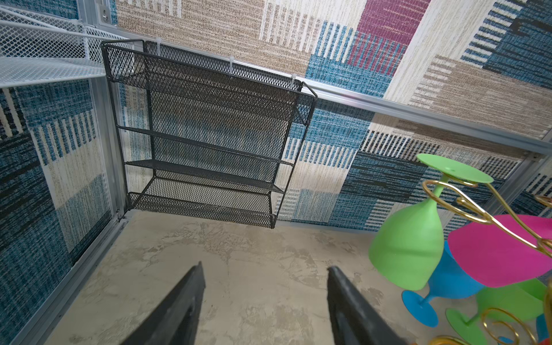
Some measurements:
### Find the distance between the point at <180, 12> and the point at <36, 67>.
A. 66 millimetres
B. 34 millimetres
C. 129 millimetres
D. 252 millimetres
D.

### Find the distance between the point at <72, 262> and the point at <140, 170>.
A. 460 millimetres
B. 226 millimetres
B.

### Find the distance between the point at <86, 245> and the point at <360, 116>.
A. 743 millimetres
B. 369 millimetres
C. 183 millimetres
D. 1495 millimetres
A.

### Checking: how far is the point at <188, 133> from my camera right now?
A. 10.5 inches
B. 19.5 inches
B.

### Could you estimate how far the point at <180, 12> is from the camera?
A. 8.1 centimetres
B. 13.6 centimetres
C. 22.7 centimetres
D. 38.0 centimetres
D.

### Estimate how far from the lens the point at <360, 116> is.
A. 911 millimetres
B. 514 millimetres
B.

